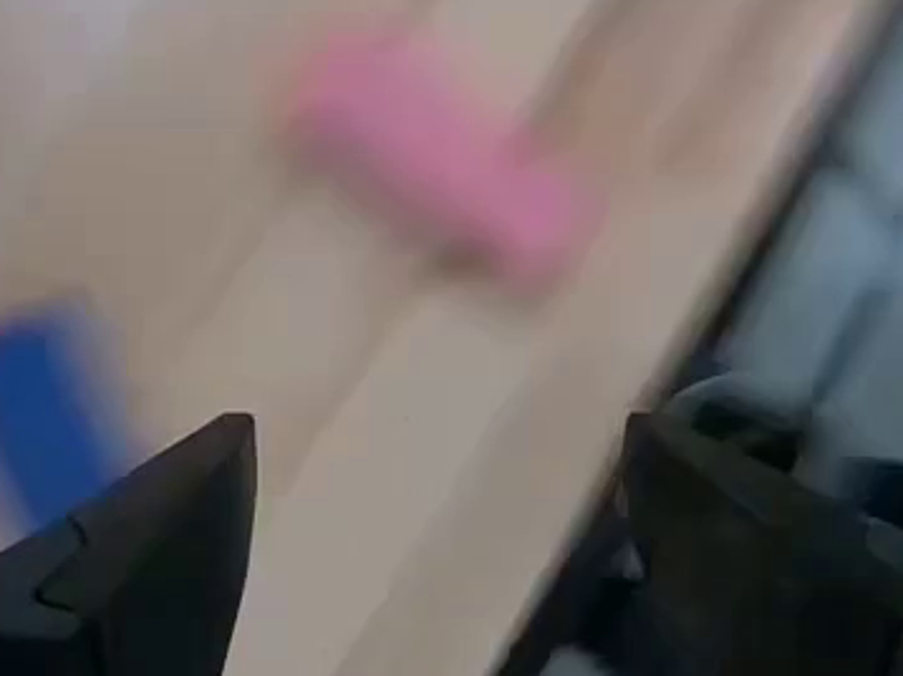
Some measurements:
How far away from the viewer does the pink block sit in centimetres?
About 18.6 cm.
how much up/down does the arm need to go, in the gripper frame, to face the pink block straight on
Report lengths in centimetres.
Nudge it 2.9 cm up.
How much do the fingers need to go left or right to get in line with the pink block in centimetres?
0.2 cm to the left, roughly.
